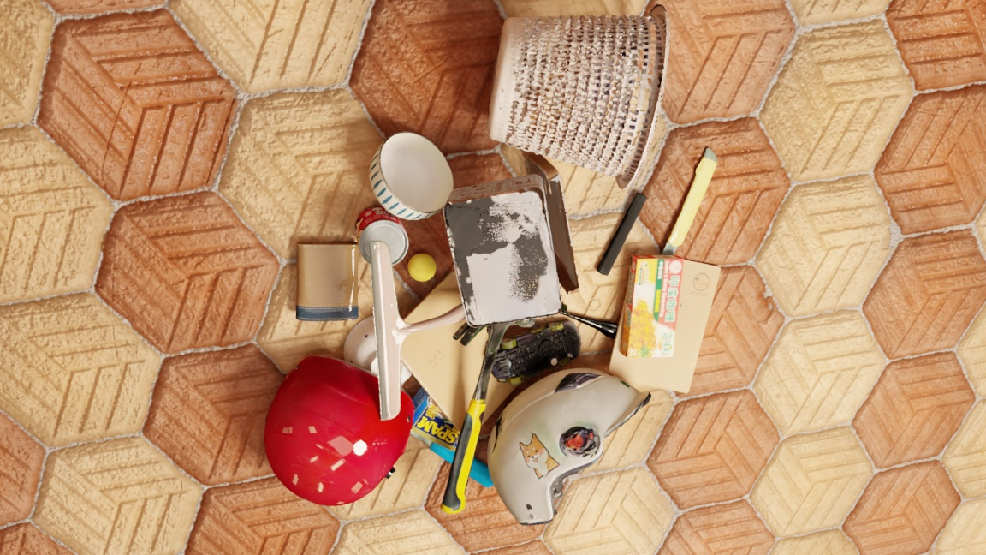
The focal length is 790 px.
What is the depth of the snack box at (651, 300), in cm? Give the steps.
Edge pixels: (657, 255), (645, 357)
Real size ≈ 15.6 cm
Size in the image = √((657 − 645)² + (357 − 255)²) = 103 px
Distance from the camera = focal length × real size / size in the image = 790 × 15.6 / 103 = 119.7 cm
